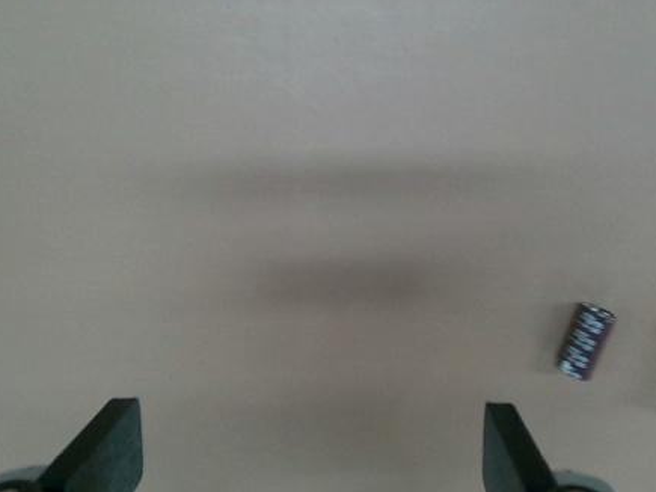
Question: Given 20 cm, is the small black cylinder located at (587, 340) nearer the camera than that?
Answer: Nope

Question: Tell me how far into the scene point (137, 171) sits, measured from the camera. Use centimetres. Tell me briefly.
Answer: It's roughly 48.9 cm from the lens.

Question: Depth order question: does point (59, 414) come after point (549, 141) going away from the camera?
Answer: Yep

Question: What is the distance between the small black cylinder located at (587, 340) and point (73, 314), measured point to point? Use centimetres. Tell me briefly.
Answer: About 44.3 cm apart.

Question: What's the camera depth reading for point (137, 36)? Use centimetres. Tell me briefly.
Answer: Looks like 45.9 cm.

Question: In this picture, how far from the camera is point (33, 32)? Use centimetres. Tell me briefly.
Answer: I'd estimate 46.1 cm.

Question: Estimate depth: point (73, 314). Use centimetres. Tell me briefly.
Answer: It's about 52.6 cm away.

